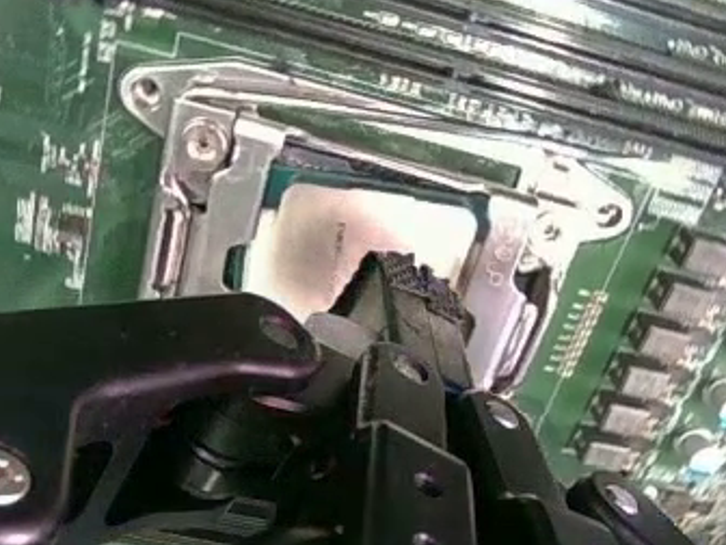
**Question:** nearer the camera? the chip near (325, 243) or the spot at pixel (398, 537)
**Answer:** spot at pixel (398, 537)

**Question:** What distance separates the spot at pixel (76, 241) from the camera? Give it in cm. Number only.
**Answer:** 17.6

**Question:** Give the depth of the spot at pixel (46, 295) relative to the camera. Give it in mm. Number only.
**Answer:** 181

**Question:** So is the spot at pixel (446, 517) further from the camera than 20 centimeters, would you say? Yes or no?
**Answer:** no

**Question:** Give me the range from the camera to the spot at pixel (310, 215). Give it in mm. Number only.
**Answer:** 168

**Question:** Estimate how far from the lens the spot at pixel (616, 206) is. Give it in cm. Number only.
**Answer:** 17.8

